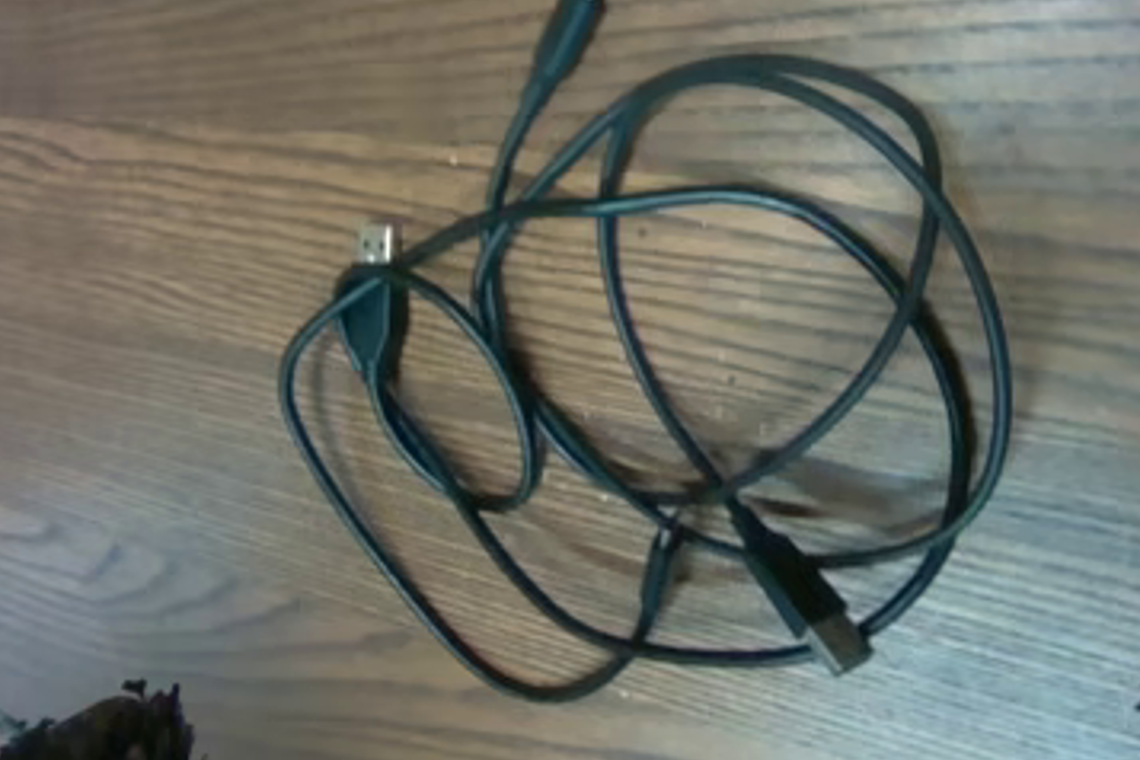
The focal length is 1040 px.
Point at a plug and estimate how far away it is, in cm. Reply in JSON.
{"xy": [790, 579], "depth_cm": 25.3}
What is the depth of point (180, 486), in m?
0.380
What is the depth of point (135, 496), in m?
0.393
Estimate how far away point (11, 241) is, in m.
0.385
